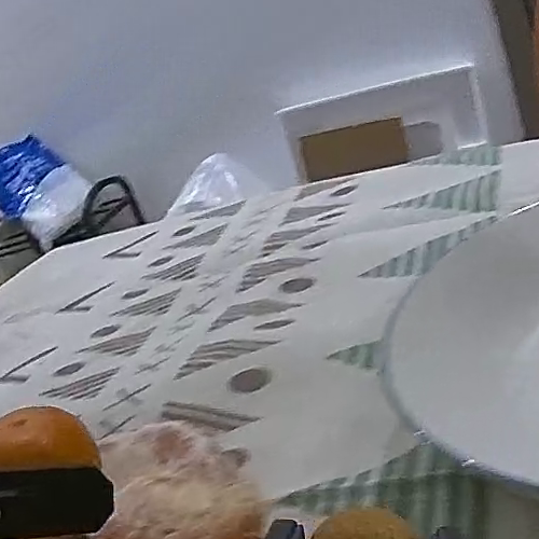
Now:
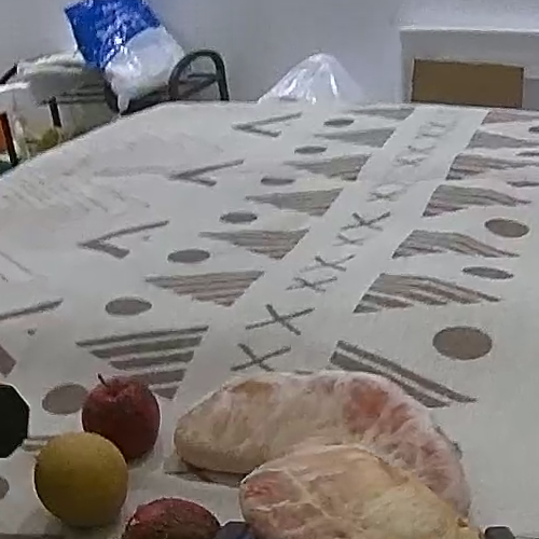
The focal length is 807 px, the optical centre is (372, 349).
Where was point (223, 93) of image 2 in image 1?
[131, 214]
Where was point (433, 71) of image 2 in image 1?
[319, 143]
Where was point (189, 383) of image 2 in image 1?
hidden
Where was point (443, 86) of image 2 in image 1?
[330, 154]
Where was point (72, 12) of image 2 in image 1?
out of view
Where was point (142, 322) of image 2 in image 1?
hidden
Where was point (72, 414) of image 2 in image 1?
out of view
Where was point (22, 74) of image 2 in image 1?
out of view
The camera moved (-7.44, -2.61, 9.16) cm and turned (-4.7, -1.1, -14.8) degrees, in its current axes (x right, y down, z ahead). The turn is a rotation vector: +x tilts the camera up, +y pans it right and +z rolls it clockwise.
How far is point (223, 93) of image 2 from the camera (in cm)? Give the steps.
In image 1: (131, 214)
Lens distortion: too large to triangulate
Depth: about 190.6 cm
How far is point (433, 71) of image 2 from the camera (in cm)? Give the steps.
In image 1: (319, 143)
Lens distortion: too large to triangulate
Depth: about 165.6 cm
